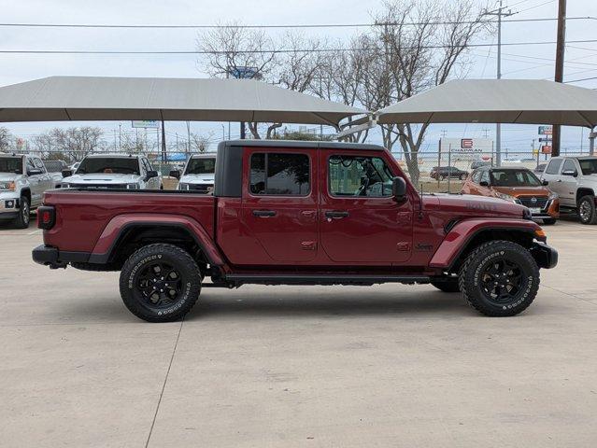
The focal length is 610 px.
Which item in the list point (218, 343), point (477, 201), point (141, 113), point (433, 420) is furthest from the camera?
point (141, 113)

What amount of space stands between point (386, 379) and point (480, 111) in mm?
16970

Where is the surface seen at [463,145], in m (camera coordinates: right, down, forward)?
(16.96, -8.09, 62.44)

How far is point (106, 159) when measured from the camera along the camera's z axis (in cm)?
1548

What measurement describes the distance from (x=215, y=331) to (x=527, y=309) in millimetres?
3629

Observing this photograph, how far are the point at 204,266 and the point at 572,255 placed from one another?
789 centimetres

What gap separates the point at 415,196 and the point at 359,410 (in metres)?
2.94

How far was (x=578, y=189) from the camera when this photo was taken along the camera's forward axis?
1738 centimetres

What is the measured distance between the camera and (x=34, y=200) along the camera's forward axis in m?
16.4

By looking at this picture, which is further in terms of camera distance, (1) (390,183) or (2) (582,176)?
(2) (582,176)

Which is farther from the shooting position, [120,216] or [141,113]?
[141,113]

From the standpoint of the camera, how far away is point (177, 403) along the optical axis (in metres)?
4.20

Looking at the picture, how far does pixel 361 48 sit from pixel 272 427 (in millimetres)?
33449

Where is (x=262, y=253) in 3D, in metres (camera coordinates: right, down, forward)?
(-0.37, 0.31, 6.32)

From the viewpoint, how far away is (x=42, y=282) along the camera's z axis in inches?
343

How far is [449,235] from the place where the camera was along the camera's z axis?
21.2 feet

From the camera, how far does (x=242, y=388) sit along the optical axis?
14.7 ft

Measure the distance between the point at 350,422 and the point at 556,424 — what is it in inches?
51.4

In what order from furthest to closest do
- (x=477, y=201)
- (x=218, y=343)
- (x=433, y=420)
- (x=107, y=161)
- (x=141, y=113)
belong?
1. (x=141, y=113)
2. (x=107, y=161)
3. (x=477, y=201)
4. (x=218, y=343)
5. (x=433, y=420)

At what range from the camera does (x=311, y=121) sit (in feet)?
74.0

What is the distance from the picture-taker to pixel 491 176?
55.4 feet

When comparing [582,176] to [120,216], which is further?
[582,176]

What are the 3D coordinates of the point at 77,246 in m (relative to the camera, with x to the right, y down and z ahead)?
(-2.24, 0.23, 6.17)
